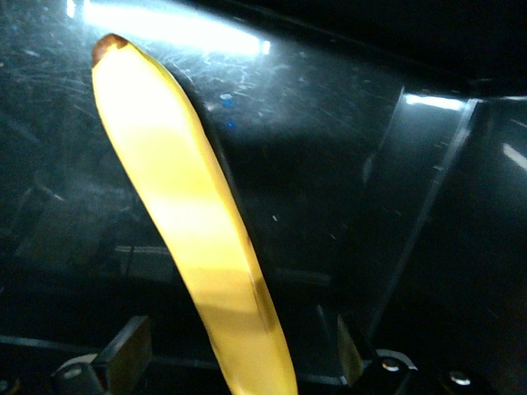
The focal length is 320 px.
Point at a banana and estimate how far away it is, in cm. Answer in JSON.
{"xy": [193, 221], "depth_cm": 15.5}
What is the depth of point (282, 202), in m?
0.190
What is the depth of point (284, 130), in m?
0.176
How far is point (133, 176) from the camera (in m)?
0.140
